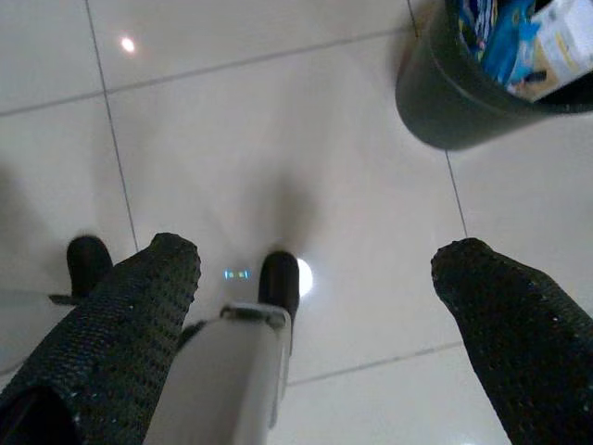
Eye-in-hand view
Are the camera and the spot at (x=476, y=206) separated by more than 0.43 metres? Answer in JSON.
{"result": true}
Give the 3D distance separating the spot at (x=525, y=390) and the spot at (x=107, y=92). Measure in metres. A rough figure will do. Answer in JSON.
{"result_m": 0.68}
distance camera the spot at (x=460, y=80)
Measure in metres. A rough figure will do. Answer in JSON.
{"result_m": 0.40}
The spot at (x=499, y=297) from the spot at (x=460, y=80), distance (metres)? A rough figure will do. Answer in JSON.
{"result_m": 0.39}
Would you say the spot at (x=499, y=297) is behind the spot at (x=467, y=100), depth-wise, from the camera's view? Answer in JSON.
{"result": false}
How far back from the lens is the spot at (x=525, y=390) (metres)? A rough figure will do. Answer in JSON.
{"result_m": 0.07}
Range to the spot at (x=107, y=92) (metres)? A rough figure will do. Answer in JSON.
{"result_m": 0.60}
